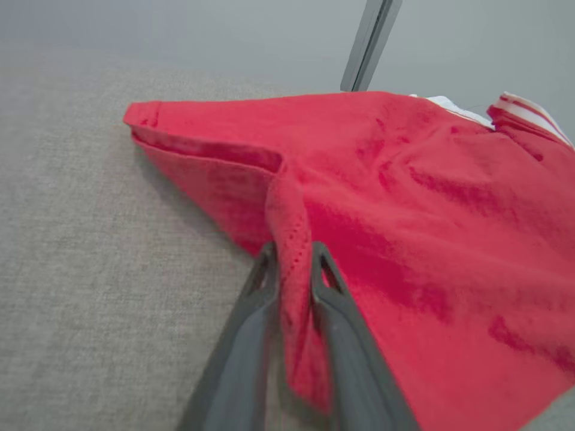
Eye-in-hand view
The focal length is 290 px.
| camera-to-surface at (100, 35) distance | 0.506 m |
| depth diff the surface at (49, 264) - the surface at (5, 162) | -0.035 m |
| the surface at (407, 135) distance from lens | 0.235 m |
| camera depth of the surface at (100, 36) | 0.507 m |
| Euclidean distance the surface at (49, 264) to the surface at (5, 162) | 0.077 m |
